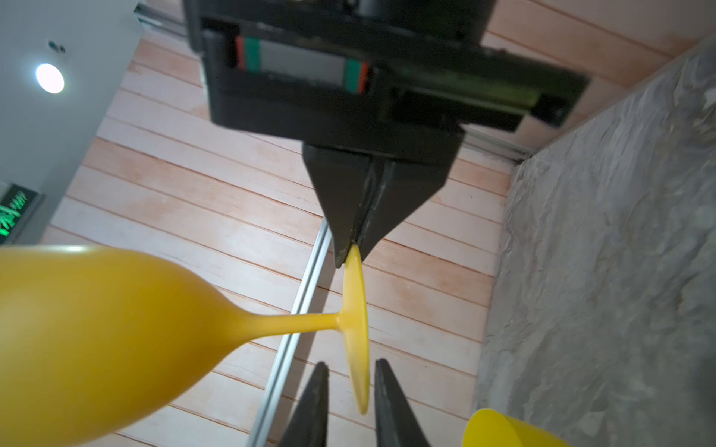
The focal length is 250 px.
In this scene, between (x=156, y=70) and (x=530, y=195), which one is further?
(x=156, y=70)

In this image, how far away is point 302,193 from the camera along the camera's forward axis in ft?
1.846

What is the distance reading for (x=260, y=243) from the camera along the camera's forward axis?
1.788ft

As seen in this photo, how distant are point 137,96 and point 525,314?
0.893 meters

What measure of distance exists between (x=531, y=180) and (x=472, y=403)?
433 mm

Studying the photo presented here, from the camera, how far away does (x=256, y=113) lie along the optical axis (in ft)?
0.204

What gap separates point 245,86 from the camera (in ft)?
0.191

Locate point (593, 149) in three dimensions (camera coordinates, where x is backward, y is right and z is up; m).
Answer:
(-0.395, 0.380, 0.117)

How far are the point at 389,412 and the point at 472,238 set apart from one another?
22.23 inches

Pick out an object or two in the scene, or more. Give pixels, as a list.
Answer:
- lit green sign (11, 213)

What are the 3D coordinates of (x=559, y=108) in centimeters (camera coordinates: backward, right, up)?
(-6.6, 5.4, 3.0)

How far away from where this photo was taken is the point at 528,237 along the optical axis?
471mm

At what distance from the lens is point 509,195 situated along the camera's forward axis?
1.857 ft

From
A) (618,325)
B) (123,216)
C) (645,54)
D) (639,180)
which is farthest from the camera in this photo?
(123,216)

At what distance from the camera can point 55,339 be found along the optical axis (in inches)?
2.56

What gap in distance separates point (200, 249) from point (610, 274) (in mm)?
688

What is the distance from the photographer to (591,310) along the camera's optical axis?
32.4cm

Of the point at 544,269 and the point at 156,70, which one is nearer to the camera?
the point at 544,269
